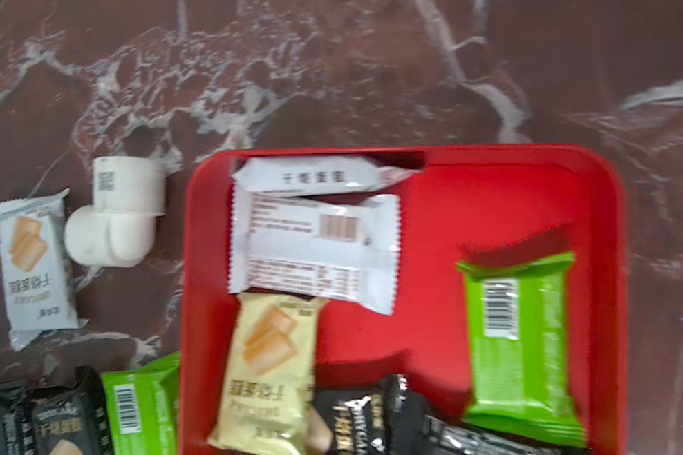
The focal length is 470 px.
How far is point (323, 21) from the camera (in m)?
0.27
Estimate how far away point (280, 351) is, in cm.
23.9
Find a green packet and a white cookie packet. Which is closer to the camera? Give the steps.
Green packet: at (517, 295), depth ≈ 21.8 cm
White cookie packet: at (29, 221), depth ≈ 29.3 cm
Comparison: 21.8 < 29.3
Closer to the camera: green packet
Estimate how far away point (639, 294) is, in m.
0.22
